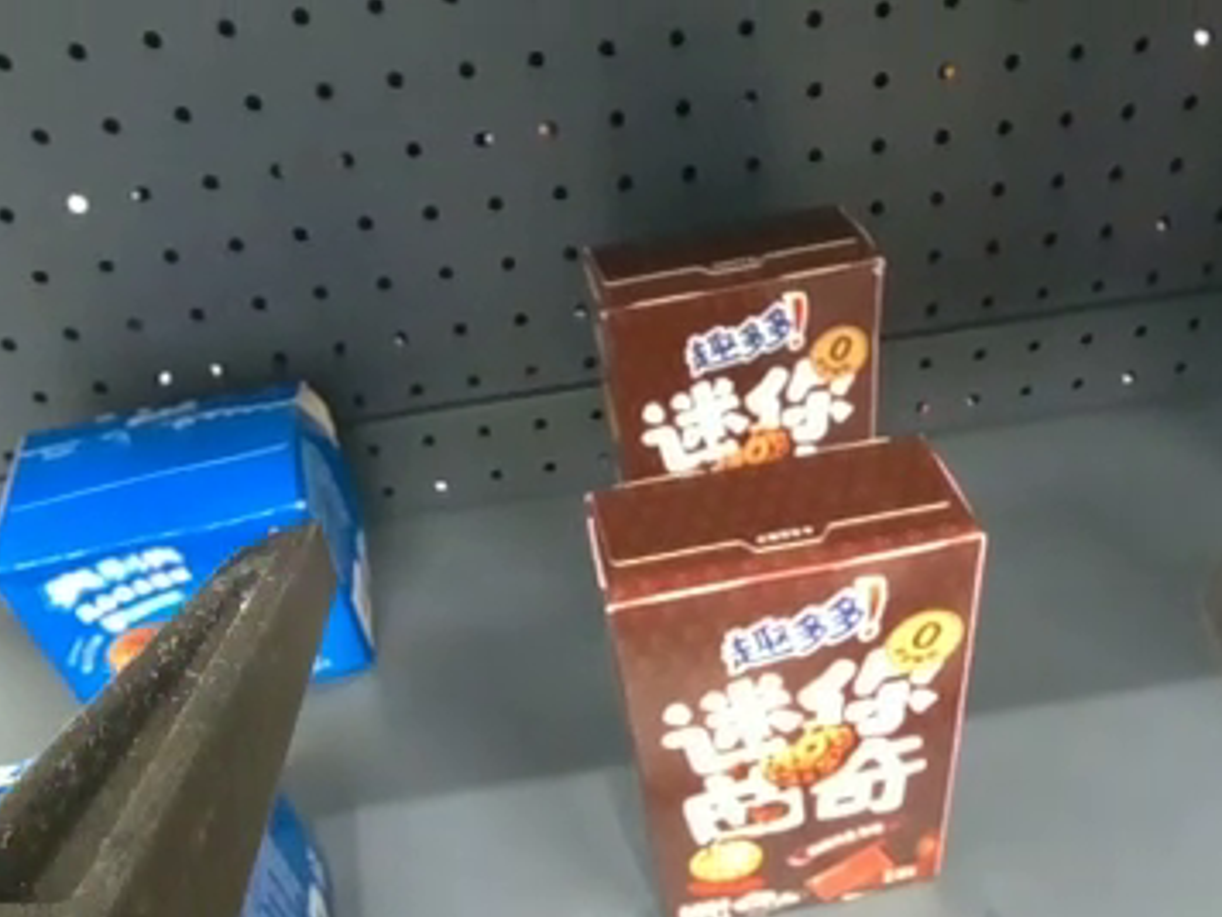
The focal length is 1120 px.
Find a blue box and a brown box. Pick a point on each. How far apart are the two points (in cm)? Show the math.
Blue box: pixel (156, 489), depth ≈ 42.3 cm
Brown box: pixel (791, 575), depth ≈ 28.0 cm
Offset in the image plane ≈ 23.1 cm
Depth offset = 42.3 - 28.0 = 14.3 cm
Total distance = √(offset in the image plane² + depth offset²) = √(23.1² + 14.3²) = 27.2 cm
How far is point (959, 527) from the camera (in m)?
0.282
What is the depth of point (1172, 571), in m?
0.454
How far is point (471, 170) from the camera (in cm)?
43.1
